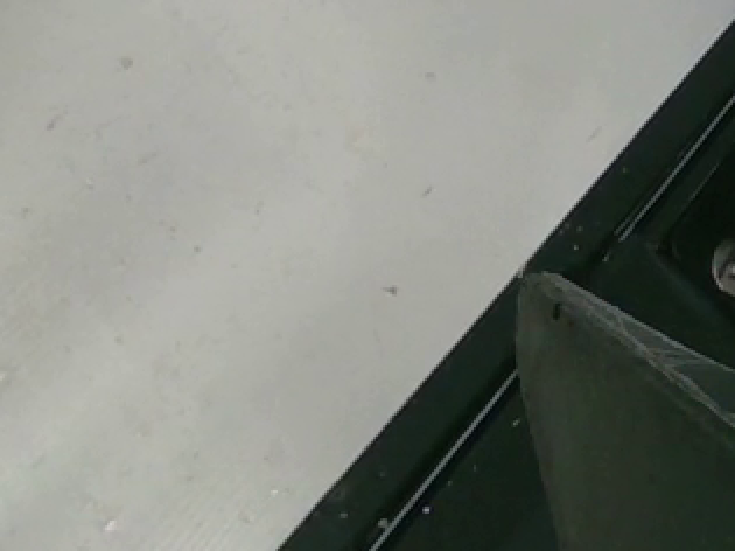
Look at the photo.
Straight-line distance, the surface at (150,201) to the surface at (218,57): 8 cm.
The surface at (150,201) has a depth from the camera of 43 cm.
The depth at the surface at (600,400) is 12 cm.
From the look of it, the surface at (92,236) is 42 cm from the camera.
The distance separating the surface at (628,50) and the surface at (600,400) is roughly 44 cm.
